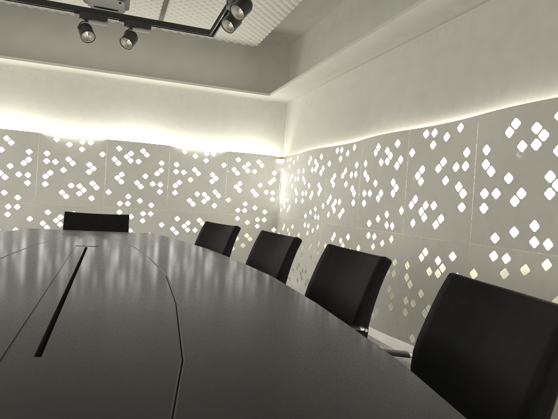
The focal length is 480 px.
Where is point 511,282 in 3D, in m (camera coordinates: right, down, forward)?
(1.06, 0.33, 2.19)

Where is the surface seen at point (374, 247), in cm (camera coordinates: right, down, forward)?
(68, 27, 346)

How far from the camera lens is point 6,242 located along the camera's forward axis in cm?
208

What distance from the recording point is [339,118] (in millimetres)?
4107

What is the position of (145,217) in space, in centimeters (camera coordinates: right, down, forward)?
(-133, 8, 481)

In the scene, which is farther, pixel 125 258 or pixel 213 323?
pixel 125 258

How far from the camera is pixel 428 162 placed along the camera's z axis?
111 inches

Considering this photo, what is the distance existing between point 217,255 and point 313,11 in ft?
10.2

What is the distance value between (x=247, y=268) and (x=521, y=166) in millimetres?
1329

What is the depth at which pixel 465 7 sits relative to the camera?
2.62 metres

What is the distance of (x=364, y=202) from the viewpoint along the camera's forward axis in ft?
11.9

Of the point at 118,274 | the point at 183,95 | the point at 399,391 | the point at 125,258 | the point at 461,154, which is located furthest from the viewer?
the point at 183,95

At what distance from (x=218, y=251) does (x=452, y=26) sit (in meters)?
1.87

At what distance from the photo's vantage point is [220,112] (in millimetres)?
5158

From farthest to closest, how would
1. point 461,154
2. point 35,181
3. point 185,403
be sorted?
point 35,181 > point 461,154 > point 185,403

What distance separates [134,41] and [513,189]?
2523 millimetres

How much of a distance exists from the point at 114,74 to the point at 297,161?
6.36ft

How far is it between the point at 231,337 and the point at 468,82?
228 cm

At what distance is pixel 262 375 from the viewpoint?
68cm

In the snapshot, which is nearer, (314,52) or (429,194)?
(429,194)

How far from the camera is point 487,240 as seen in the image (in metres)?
2.35

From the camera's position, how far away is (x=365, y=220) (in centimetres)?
347
